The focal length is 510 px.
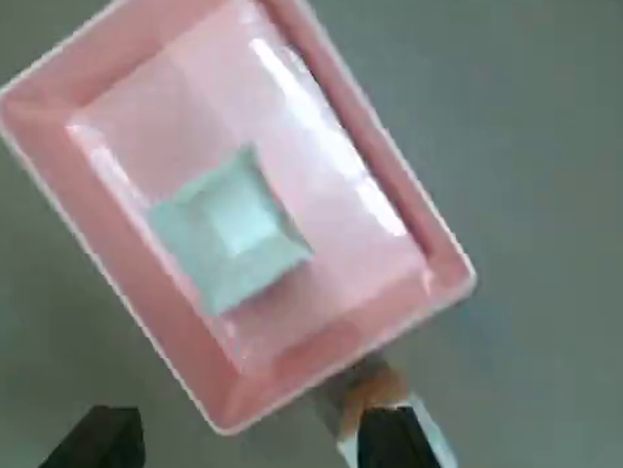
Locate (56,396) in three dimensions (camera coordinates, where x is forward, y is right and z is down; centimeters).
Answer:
(49.5, -26.1, 16.7)

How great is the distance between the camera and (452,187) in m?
0.473

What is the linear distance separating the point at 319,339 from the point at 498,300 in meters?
0.173

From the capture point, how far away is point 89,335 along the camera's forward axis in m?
0.488

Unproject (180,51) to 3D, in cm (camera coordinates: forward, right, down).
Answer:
(46.3, -12.0, -16.6)

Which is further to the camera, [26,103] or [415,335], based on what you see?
[415,335]

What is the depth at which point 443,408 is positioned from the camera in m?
0.492

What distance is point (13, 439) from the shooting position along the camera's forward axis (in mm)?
499

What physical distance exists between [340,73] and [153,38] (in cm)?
17.8

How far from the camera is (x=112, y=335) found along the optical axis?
0.488 meters

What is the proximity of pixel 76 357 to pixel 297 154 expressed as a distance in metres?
0.298

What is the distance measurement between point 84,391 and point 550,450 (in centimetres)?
46.9

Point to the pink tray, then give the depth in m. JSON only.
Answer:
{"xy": [308, 361], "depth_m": 0.430}

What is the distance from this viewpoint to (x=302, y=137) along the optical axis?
0.469m

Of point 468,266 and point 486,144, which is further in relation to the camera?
point 486,144

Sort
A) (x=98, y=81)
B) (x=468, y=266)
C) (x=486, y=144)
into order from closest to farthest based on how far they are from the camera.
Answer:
(x=468, y=266)
(x=98, y=81)
(x=486, y=144)

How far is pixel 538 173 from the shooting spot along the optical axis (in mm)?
472

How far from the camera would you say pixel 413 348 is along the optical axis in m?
0.487
